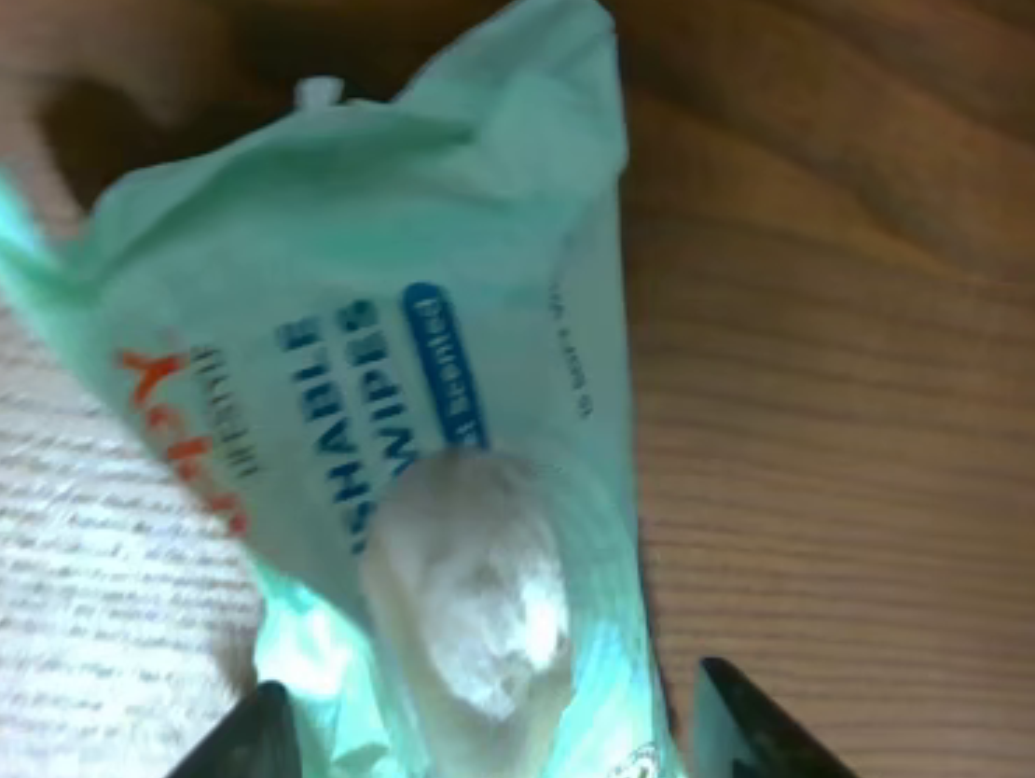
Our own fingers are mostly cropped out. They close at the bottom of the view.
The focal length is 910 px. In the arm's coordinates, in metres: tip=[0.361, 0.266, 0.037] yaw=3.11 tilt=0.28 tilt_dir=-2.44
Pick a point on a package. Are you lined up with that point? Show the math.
Package: at (328, 300)
Where the gripper would land: (471, 754)
Error right in the image ~ -0.012 m
Error up in the image ~ 0.047 m
Image right, in the arm's axes = (cos(yaw), sin(yaw)) = (cos(3.11), sin(3.11)) = (-1.000, 0.032)
Image up, in the arm's axes = (-sin(yaw), cos(yaw)) = (-0.032, -1.000)
Move = error right * image right + error up * image up = -0.012 * (-1.000, 0.032) + 0.047 * (-0.032, -1.000) = (0.010, -0.047) m
Goal = tip + move = (0.361, 0.266) + (0.010, -0.047) = (0.371, 0.219) m
Distance to move = sqrt(0.010**2 + (-0.047)**2) = 0.048 m
Lined up (within 0.02 m)? 0.048 >= 0.02, so no
